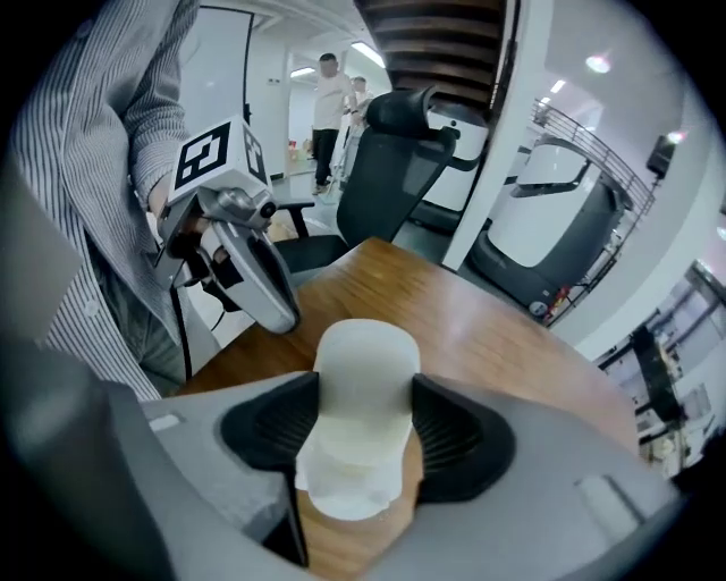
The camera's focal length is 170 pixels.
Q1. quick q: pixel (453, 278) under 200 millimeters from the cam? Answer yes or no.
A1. No

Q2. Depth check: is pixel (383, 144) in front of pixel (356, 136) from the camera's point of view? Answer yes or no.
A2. Yes

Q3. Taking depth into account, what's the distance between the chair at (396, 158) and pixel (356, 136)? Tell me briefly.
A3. Just about 1432 millimeters.

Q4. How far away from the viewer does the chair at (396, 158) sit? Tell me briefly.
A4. Depth: 491 millimeters.

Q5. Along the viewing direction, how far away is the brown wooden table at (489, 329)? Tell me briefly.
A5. Close to 237 millimeters.

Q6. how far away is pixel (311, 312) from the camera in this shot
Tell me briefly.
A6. I'd estimate 222 millimeters.

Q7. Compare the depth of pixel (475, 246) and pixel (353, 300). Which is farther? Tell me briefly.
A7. pixel (475, 246)

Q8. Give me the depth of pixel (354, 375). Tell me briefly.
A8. Looks like 98 millimeters.

